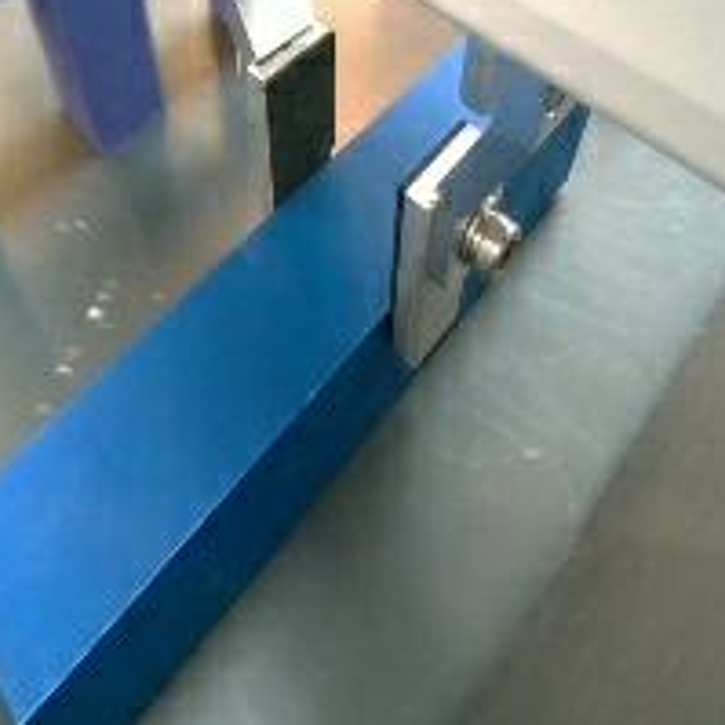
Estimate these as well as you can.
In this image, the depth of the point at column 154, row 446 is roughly 12.3 centimetres.
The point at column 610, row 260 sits 20.0 centimetres from the camera.
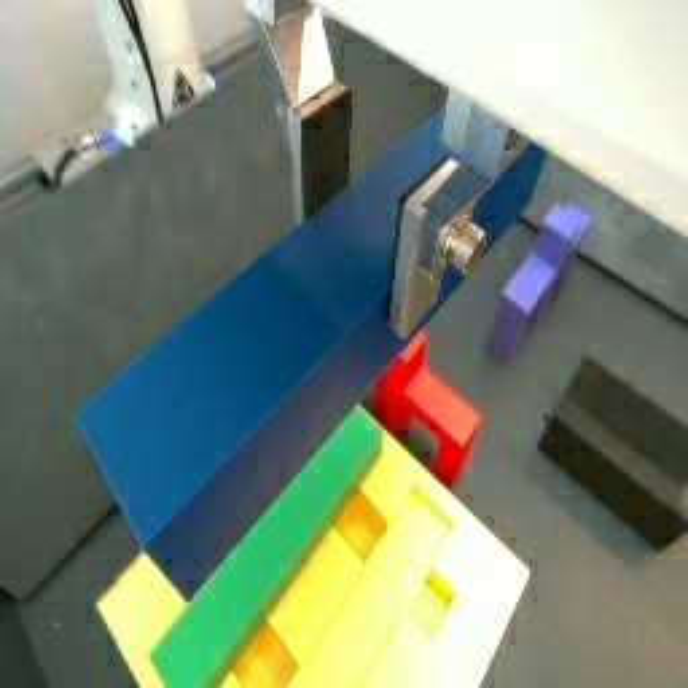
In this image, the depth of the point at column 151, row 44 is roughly 50.0 centimetres.
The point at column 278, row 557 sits 29.5 centimetres from the camera.
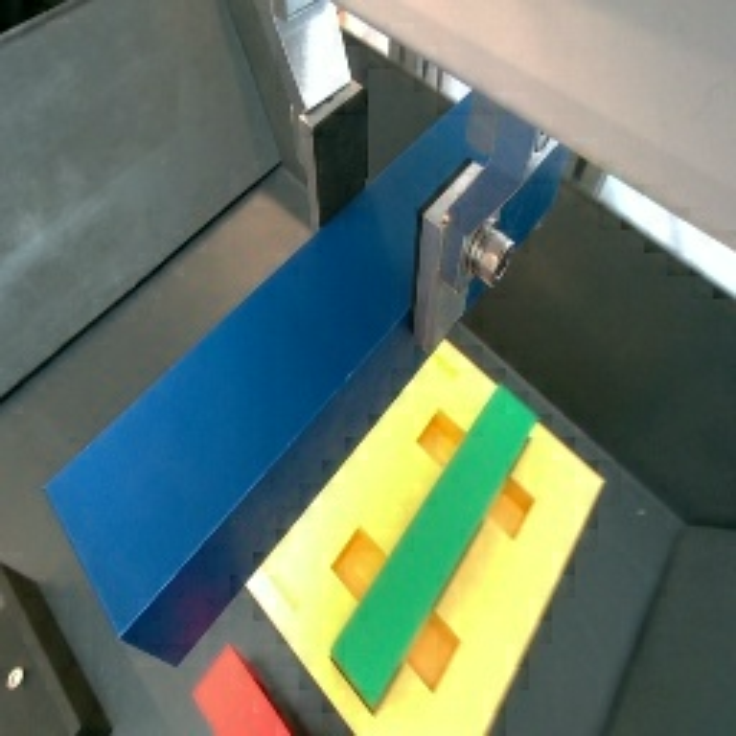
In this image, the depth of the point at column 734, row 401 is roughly 31.8 centimetres.
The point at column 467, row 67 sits 7.5 centimetres from the camera.
